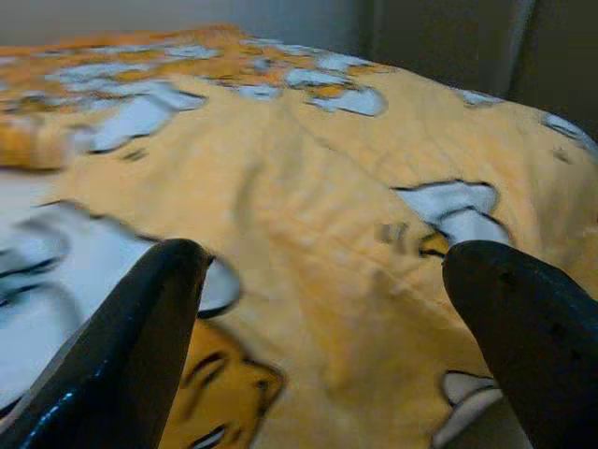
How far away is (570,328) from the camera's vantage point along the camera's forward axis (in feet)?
0.206

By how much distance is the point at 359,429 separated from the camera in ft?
1.135

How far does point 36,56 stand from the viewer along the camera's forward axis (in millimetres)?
1005

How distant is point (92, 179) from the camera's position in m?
0.380

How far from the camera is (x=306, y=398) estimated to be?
30.2cm

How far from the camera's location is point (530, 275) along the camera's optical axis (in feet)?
0.242

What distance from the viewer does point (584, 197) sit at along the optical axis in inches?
19.51

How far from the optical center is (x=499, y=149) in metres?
0.465

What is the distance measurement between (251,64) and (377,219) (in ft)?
2.192

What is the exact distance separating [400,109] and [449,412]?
0.403 metres

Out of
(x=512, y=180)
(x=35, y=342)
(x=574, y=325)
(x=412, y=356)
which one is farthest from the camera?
(x=512, y=180)

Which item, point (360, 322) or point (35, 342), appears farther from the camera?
point (360, 322)

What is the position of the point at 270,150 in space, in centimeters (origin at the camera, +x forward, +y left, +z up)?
(36.4, 2.5, 7.0)

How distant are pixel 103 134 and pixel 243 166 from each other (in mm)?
183

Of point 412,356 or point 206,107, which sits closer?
point 412,356

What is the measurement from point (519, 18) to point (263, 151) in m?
1.156

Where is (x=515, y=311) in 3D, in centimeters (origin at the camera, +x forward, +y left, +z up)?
(7.5, -4.4, -1.8)

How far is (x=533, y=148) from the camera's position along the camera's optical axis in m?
0.477

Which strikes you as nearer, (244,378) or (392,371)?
(244,378)

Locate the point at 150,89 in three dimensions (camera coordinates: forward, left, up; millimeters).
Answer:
(483, 187, 171)

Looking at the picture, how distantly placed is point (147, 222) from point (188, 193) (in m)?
0.043

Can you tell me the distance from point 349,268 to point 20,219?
0.307 m

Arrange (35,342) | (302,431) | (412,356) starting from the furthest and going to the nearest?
1. (412,356)
2. (302,431)
3. (35,342)
